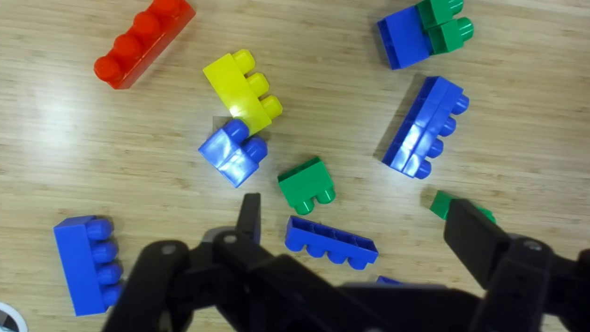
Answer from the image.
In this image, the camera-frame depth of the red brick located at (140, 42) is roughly 35.9 centimeters.
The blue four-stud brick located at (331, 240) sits 45.5 centimeters from the camera.
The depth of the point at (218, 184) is 46.1 centimeters.
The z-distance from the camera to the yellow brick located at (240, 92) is 39.8 centimeters.
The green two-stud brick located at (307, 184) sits 43.6 centimeters from the camera.
